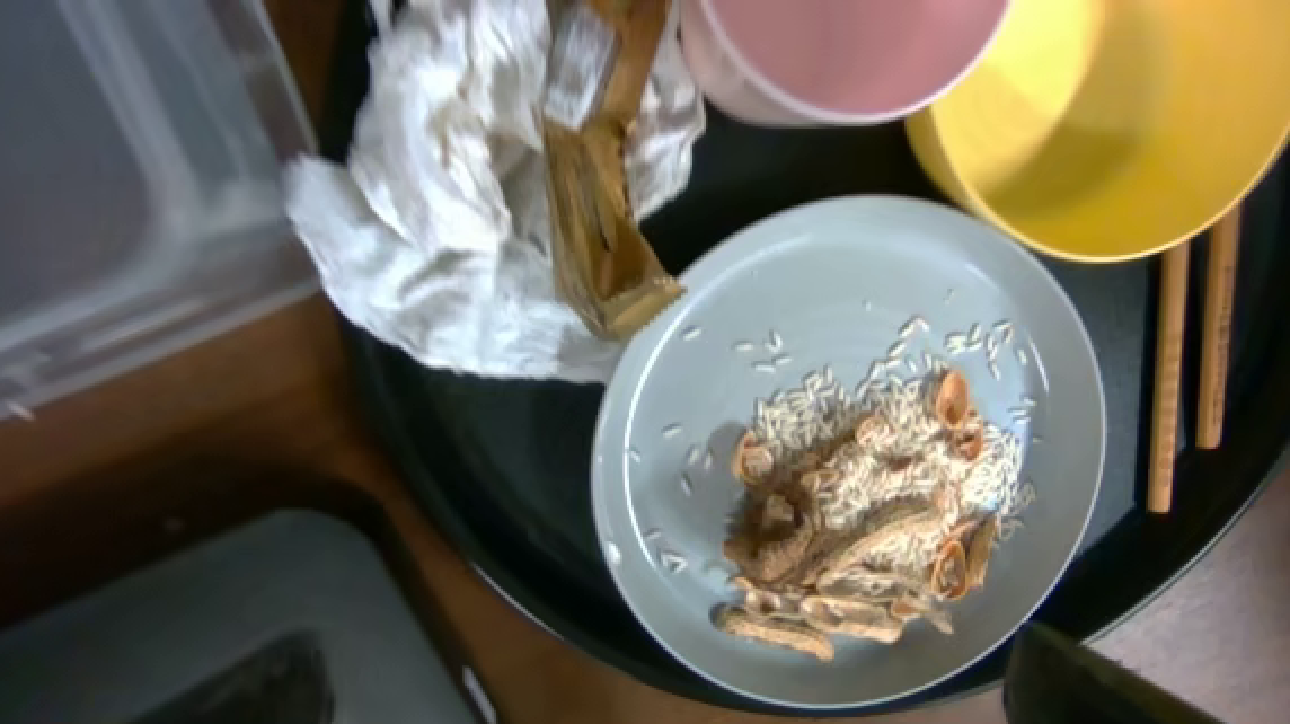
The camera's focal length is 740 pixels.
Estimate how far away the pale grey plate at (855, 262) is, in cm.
26.5
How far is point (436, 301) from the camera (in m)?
0.226
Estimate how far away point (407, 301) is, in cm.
22.7
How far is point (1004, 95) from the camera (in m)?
0.254
